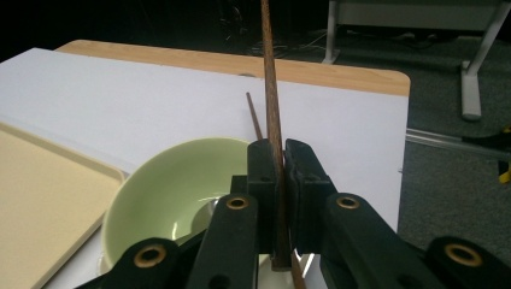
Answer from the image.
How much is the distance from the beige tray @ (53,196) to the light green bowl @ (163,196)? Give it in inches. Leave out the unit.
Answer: 6.1
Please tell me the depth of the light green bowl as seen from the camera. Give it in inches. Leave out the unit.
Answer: 8.3
